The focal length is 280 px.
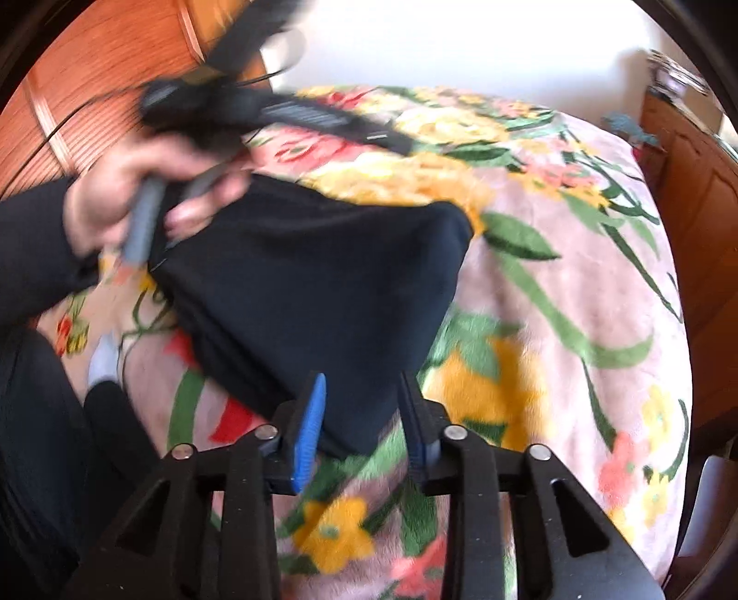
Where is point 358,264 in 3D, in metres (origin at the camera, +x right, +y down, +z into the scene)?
(-0.005, -0.046, 0.283)

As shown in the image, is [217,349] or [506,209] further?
[506,209]

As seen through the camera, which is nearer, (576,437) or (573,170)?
(576,437)

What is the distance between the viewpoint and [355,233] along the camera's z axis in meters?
0.292

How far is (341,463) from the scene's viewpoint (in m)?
0.226

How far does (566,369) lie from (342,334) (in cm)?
22.5

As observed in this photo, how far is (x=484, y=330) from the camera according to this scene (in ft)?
0.887

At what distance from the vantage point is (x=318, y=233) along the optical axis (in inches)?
12.28

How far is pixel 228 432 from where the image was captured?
0.251m

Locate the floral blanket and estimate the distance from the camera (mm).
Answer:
(554,323), 253 mm

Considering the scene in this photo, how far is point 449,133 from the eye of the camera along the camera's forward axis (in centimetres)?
53.2

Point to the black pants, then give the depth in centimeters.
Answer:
(313,286), 28.6 centimeters

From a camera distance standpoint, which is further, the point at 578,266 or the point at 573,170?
the point at 573,170

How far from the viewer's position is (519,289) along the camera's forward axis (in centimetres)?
28.0

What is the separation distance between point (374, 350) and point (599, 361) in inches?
9.67

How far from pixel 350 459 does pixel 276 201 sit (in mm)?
346

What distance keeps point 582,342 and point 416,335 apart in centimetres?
19.0

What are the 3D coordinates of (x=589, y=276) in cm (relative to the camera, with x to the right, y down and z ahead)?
(29.2, -4.5, 27.9)

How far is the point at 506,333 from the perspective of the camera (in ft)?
0.855
